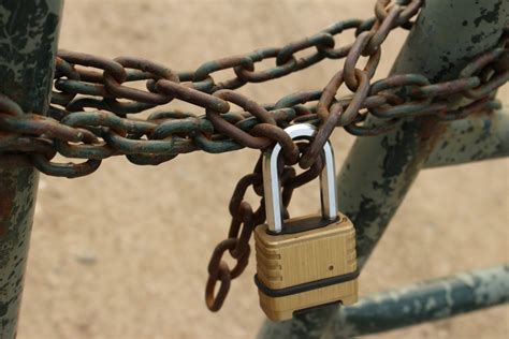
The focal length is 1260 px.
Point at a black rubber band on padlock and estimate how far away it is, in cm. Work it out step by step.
Position in the image: (305, 284)
Edges: (260, 290), (358, 276)
Size in pixels = √((358 − 260)² + (290 − 276)²) = 99 px
Physical size ≈ 5.5 cm
Depth = focal length × physical size ÷ size in pixels = 1260 × 5.5 ÷ 99 = 70.0 cm
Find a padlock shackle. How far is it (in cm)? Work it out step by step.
Position in the image: (276, 186)
Edges: (277, 232), (316, 129)
Size in pixels = √((316 − 277)² + (232 − 129)²) = 110 px
Physical size ≈ 6.1 cm
Depth = focal length × physical size ÷ size in pixels = 1260 × 6.1 ÷ 110 = 69.9 cm
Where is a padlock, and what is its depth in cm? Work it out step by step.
Position in the image: (304, 244)
Edges: (300, 123), (306, 308)
Size in pixels = √((306 − 300)² + (308 − 123)²) = 185 px
Physical size ≈ 10.3 cm
Depth = focal length × physical size ÷ size in pixels = 1260 × 10.3 ÷ 185 = 70.2 cm
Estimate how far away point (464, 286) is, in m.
0.921
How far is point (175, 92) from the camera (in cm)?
66.3
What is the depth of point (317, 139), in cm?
67.4
